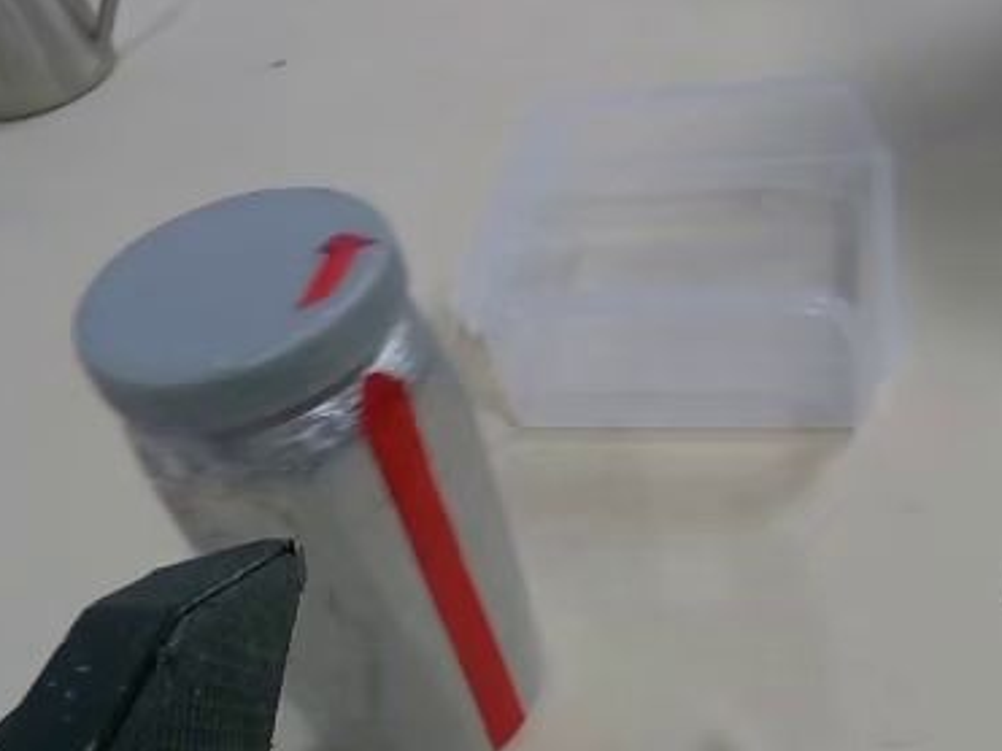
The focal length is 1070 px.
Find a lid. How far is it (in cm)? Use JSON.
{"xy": [249, 303], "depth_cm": 15.1}
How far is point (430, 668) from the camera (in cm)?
19.0
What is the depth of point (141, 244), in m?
0.166
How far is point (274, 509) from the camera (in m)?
0.158
